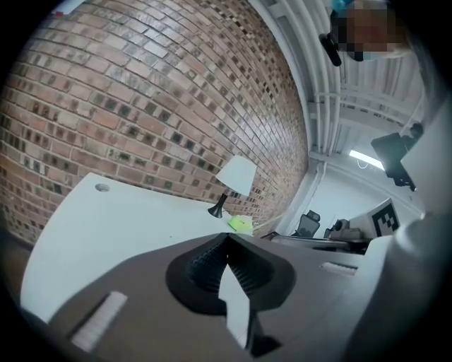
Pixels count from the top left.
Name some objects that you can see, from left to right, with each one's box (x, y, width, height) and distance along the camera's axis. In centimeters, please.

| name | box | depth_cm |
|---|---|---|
| table lamp | [208, 155, 48, 63] | 52.0 |
| yellow-green sticky note | [228, 216, 25, 16] | 56.0 |
| black office chair | [291, 210, 30, 28] | 180.5 |

